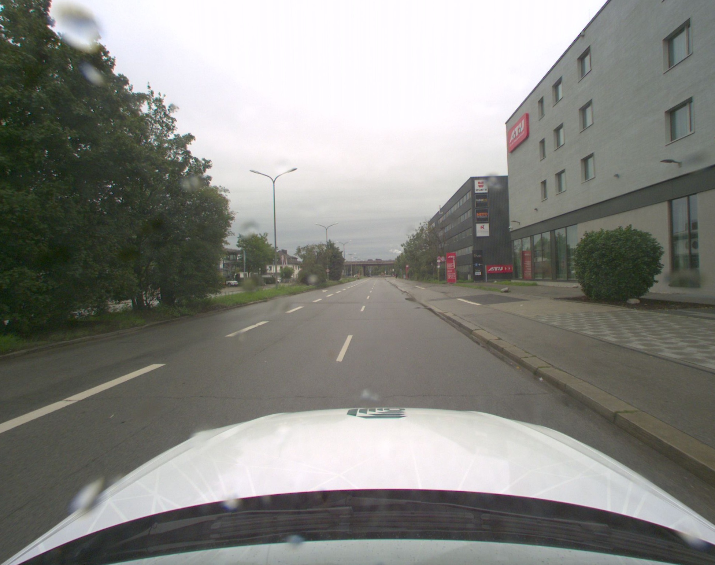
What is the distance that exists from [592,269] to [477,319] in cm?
533

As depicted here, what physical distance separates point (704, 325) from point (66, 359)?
41.4ft

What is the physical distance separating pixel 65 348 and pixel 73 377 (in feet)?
10.1

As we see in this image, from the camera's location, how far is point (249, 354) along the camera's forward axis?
23.5 ft

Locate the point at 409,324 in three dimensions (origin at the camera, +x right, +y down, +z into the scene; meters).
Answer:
(1.62, 1.25, 10.80)

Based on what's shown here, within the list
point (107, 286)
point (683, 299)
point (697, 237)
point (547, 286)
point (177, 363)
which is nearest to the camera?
point (177, 363)

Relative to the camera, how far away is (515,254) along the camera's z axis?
40018 millimetres

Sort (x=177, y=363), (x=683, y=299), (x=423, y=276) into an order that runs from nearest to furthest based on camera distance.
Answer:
1. (x=177, y=363)
2. (x=683, y=299)
3. (x=423, y=276)

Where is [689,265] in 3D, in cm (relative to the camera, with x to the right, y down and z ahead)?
(1410, -71, 1445)

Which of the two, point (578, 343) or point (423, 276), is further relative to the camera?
point (423, 276)

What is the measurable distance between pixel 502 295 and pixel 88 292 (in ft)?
57.5

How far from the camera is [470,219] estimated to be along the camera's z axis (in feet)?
138

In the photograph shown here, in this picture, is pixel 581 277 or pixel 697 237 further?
pixel 697 237

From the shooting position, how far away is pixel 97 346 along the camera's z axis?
8350 mm

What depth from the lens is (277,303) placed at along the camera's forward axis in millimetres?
20762

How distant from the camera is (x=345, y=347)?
7.52 metres

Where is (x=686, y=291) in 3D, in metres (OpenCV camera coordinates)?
(13.78, 0.37, 14.25)

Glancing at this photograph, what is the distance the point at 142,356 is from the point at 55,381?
6.11 feet

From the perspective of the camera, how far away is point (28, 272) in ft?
24.6

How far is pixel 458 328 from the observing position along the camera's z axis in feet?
32.1

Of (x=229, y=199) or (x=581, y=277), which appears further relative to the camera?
(x=229, y=199)

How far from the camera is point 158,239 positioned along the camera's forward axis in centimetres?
1231

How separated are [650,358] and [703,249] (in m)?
12.5
